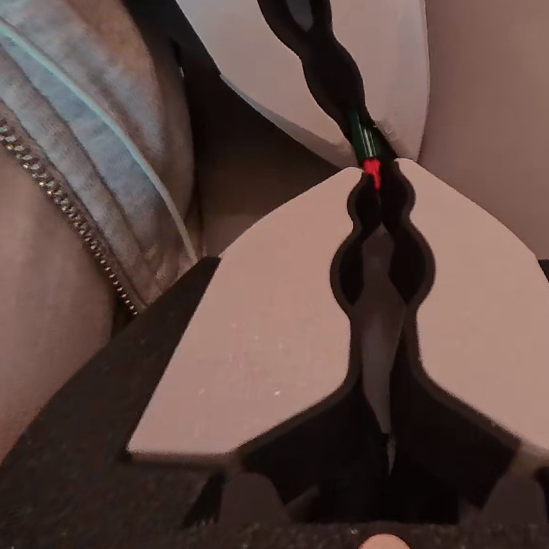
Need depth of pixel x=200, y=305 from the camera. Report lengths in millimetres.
89 millimetres
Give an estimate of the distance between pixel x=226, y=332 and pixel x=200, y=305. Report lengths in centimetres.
0.8 centimetres
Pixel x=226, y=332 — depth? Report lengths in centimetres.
8.4 centimetres
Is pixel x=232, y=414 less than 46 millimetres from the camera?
No
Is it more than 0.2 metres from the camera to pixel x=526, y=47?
No
